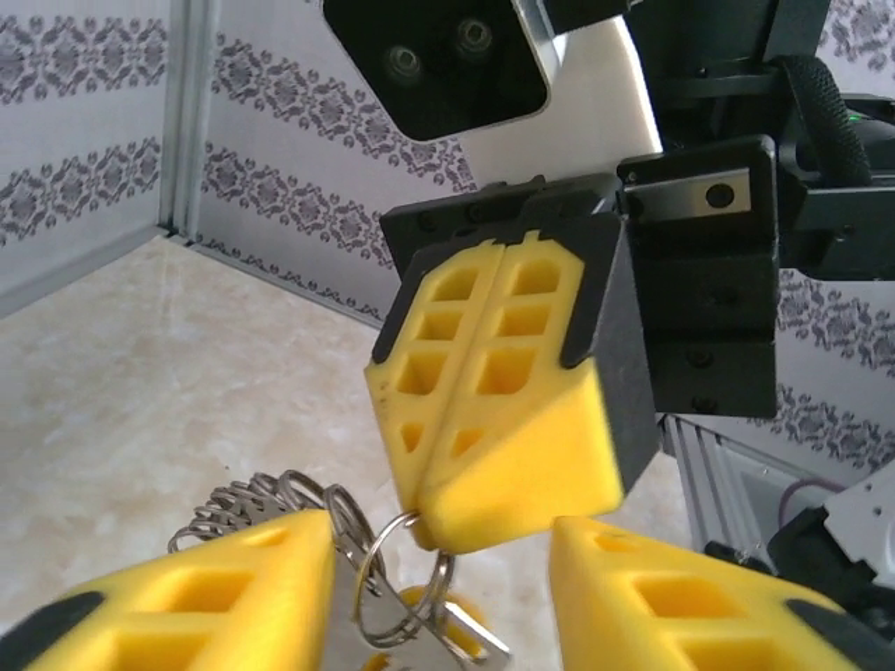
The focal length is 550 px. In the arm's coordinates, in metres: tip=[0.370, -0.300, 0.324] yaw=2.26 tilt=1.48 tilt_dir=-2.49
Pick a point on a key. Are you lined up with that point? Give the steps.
Key: pixel (425, 618)
Spot straight below the gripper: (442, 540)
Error right in the picture ≈ 0.004 m
Error up in the picture ≈ -0.002 m
Picture right, in the arm's axes = (cos(yaw), sin(yaw)) = (cos(2.26), sin(2.26)) = (-0.636, 0.772)
Picture up, in the arm's axes = (-sin(yaw), cos(yaw)) = (-0.772, -0.636)
Move = error right × picture right + error up × picture up = 0.004 × (-0.636, 0.772) + (-0.002) × (-0.772, -0.636) = (-0.001, 0.004) m
Target = tip + move = (0.370, -0.300) + (-0.001, 0.004) = (0.369, -0.296) m
Distance to move = √((-0.001)² + 0.004²) = 0.004 m
Lined up (within 0.02 m)? 0.004 < 0.02, so yes
